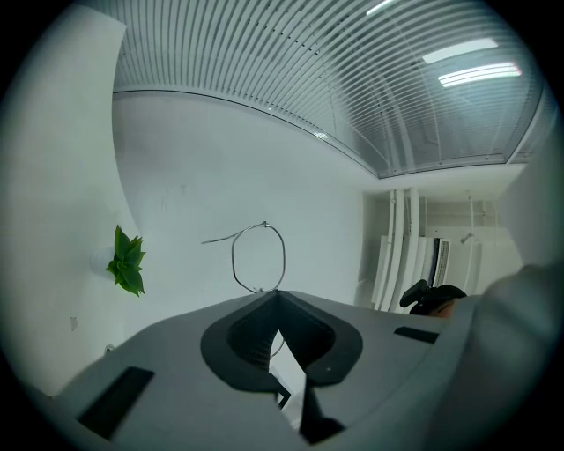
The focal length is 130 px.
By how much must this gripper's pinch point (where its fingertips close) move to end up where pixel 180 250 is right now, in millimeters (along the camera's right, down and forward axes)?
(-447, 56, 370)

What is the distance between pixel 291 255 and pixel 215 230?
1.485ft

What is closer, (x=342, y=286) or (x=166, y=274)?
(x=166, y=274)

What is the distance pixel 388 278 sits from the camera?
43.57 inches

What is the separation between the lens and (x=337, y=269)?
1.067 m

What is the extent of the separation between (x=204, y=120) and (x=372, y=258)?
1974mm

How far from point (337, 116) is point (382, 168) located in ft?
2.188

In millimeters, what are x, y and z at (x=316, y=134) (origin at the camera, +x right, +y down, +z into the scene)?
(168, -455, 580)

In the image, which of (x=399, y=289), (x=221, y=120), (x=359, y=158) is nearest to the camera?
(x=221, y=120)

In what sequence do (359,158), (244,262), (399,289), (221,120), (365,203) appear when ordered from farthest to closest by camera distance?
(365,203) → (399,289) → (359,158) → (244,262) → (221,120)

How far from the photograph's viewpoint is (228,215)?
0.596 m

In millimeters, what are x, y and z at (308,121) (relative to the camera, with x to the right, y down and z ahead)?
(117, -477, 513)

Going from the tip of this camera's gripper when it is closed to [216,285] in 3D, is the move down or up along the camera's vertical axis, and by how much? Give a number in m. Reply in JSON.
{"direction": "down", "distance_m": 0.235}

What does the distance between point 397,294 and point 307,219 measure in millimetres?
1233

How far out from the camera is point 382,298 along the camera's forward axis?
43.80 inches

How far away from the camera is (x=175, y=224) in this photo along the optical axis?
47.1cm

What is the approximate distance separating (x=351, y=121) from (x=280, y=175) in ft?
1.506

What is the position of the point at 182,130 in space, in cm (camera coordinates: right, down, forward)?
(-40.0, -37.7, 38.9)

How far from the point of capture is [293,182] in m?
0.796

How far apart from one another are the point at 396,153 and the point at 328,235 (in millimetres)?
737

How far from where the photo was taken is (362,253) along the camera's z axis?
1.335 m

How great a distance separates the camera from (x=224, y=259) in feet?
1.910

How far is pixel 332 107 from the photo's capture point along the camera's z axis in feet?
1.345

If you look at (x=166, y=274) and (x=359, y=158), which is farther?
(x=359, y=158)

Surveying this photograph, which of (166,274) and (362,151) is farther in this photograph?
(362,151)

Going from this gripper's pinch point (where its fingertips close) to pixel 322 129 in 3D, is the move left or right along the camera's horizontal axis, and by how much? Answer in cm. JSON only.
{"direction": "right", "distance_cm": 18.4}

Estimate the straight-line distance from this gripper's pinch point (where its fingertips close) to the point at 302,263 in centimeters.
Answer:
77.1
